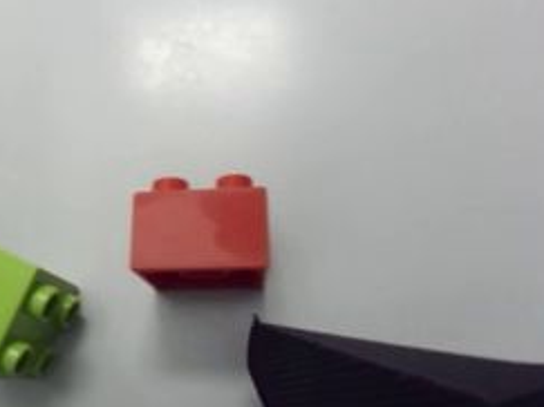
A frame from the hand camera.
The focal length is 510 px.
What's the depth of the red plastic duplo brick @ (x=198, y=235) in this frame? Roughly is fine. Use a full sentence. Looking through the camera, the red plastic duplo brick @ (x=198, y=235) is about 11cm away.
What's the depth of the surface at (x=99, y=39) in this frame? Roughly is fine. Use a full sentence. Looking through the camera, the surface at (x=99, y=39) is about 17cm away.
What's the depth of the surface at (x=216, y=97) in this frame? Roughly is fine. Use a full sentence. Looking through the camera, the surface at (x=216, y=97) is about 16cm away.
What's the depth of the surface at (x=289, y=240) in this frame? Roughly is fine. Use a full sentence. Looking through the camera, the surface at (x=289, y=240) is about 15cm away.
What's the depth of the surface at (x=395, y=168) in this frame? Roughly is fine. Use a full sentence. Looking through the camera, the surface at (x=395, y=168) is about 16cm away.
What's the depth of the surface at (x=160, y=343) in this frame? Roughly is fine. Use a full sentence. Looking through the camera, the surface at (x=160, y=343) is about 14cm away.
